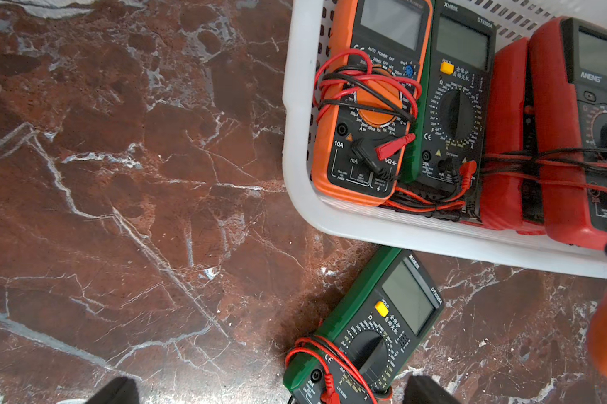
Which direction in the image should the basket @ (517, 10) move to be in line with the gripper? Say right or left.
left
Answer right or left: which side of the green multimeter @ (386, 313) is the gripper on in the image?
left
To get to the basket @ (517, 10), does the green multimeter @ (386, 313) need to travel up or down in the frame?
up
